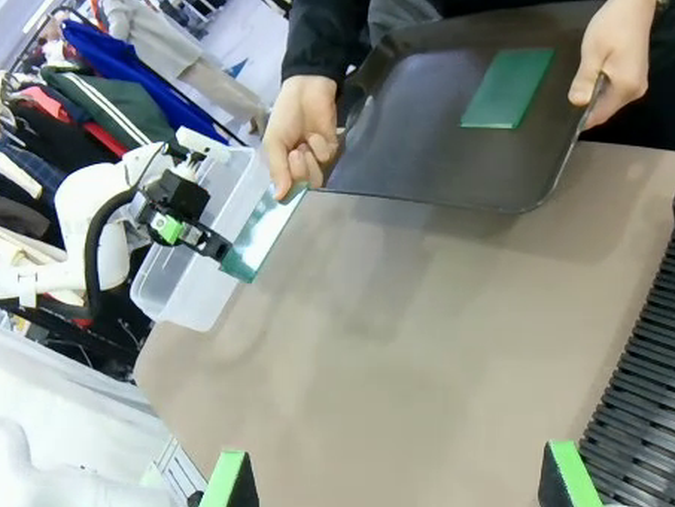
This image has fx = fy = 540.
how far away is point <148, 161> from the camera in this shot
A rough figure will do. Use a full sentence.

Seen from the camera, point <148, 161> lies at a depth of 0.67 m.

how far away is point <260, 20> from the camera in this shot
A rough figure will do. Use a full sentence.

Seen from the camera, point <260, 20> lies at a depth of 4.74 m.

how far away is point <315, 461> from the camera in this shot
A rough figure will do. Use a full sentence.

Seen from the camera, point <315, 461> lies at a depth of 0.60 m.

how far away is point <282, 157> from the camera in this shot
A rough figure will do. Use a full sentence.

Seen from the camera, point <282, 157> lies at a depth of 0.56 m.

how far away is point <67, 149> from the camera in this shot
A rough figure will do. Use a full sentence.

Seen from the camera, point <67, 149> lies at a depth of 1.58 m.

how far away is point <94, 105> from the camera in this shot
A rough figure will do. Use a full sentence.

Seen from the camera, point <94, 105> lies at a depth of 1.50 m.

